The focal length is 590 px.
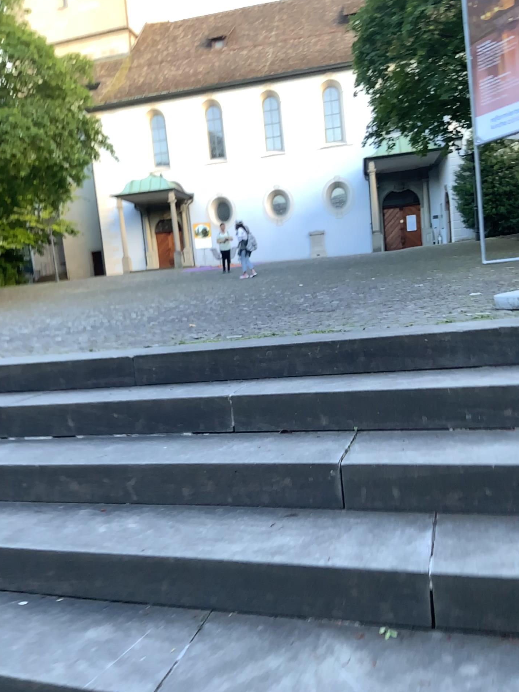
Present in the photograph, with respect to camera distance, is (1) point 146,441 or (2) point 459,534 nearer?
(2) point 459,534

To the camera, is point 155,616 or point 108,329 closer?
point 155,616

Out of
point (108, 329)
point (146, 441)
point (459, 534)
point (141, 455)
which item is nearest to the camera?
point (459, 534)

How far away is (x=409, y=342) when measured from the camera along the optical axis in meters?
2.30

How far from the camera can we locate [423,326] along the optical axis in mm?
2407

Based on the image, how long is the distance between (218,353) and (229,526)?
0.98m

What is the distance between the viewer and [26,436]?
8.26ft

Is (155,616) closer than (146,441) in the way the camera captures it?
Yes

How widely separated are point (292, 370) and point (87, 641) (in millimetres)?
1252

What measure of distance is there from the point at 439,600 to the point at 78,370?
79.1 inches

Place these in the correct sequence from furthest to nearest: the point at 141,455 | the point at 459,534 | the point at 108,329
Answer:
the point at 108,329 > the point at 141,455 > the point at 459,534

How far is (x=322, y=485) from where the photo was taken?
1.75 m

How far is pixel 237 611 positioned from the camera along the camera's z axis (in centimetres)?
153

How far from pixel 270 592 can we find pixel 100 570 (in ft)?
1.68

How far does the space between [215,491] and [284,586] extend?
463mm

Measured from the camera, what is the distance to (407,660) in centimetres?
130

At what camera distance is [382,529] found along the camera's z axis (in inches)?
63.6

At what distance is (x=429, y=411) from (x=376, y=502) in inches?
16.5

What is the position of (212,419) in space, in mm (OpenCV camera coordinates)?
(-178, 281, 2236)

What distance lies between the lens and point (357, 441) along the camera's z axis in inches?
76.2

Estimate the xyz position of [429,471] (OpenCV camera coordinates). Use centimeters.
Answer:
(48, 35, 166)

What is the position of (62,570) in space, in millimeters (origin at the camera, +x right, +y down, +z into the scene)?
(-574, 653, 1714)

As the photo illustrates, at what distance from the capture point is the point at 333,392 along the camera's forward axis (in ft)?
6.87
